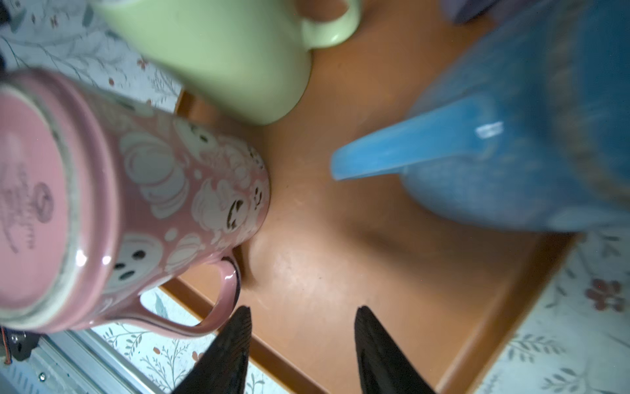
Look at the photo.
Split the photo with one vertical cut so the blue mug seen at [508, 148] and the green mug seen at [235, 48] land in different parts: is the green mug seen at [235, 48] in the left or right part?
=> left
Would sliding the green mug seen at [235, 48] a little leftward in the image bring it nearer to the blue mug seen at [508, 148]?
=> no
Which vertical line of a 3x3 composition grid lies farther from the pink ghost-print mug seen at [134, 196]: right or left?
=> right
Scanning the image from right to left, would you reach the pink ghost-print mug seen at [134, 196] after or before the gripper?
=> after
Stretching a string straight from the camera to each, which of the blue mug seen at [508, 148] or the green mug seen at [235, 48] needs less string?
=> the blue mug
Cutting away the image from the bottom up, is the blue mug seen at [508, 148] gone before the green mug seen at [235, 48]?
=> yes
